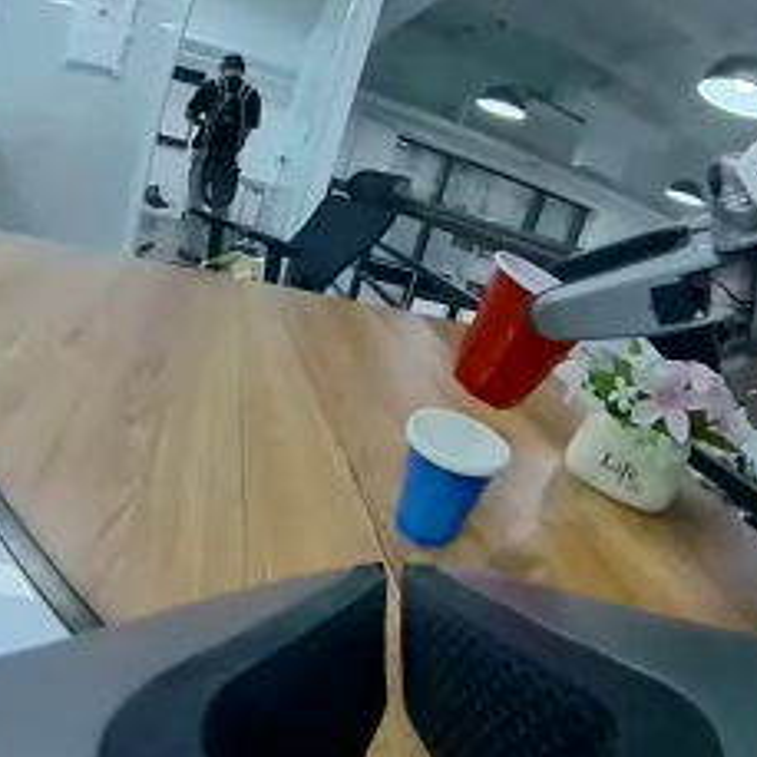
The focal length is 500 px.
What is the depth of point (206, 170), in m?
3.798
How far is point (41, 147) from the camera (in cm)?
242.6
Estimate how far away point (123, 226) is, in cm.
274.2
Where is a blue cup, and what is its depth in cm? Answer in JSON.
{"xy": [451, 477], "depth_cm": 32.2}
